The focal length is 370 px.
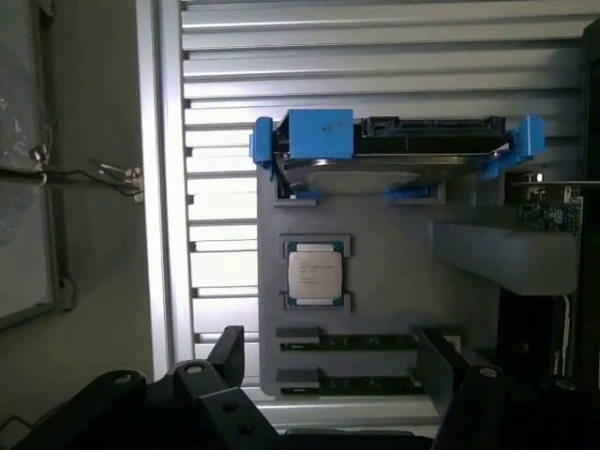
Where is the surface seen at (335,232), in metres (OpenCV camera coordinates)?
(0.030, 0.002, 0.304)

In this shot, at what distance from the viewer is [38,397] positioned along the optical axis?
1.181 meters

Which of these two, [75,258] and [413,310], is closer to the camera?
[413,310]

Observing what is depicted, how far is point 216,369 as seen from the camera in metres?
0.109

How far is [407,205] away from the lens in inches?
11.89

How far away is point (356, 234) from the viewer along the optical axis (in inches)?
11.95

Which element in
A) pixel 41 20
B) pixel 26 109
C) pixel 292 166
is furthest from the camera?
pixel 41 20

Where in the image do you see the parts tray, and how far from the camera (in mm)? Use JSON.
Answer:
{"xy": [395, 282], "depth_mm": 305}

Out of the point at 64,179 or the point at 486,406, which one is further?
the point at 64,179

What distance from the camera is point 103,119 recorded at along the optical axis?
1110 mm

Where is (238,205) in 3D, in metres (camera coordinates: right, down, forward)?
(-0.051, -0.020, 0.312)

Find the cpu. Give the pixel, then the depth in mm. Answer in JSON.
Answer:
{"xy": [316, 273], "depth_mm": 292}

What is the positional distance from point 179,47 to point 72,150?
1013 mm

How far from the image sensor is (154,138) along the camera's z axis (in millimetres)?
309

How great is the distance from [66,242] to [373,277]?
1152 millimetres

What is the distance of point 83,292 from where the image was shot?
115.0cm

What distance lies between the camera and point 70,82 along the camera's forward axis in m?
1.109

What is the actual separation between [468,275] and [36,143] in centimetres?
113.3

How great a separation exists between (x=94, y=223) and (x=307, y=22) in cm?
106.3
